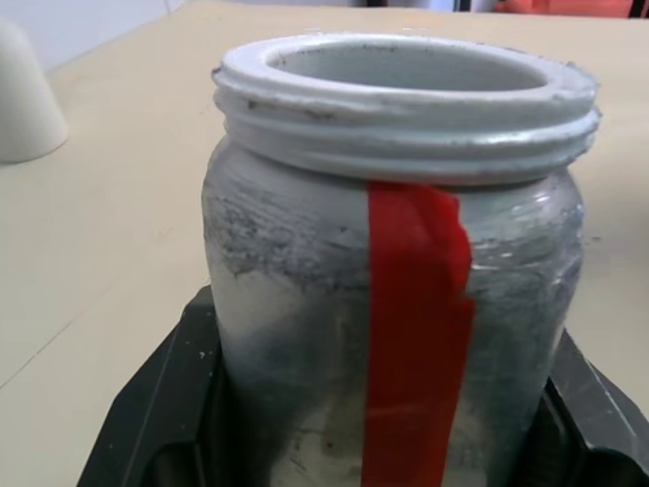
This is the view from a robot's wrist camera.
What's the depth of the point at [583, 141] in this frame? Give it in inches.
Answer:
2.2 inches
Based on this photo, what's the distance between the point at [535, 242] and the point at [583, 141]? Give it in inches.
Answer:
0.5 inches
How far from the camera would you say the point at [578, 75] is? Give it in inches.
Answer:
2.5 inches
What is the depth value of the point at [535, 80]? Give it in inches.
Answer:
2.6 inches
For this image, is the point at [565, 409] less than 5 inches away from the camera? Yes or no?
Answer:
Yes
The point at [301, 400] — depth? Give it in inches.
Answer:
2.3 inches
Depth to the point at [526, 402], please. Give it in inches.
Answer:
2.4 inches
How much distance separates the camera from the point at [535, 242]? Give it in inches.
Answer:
2.2 inches
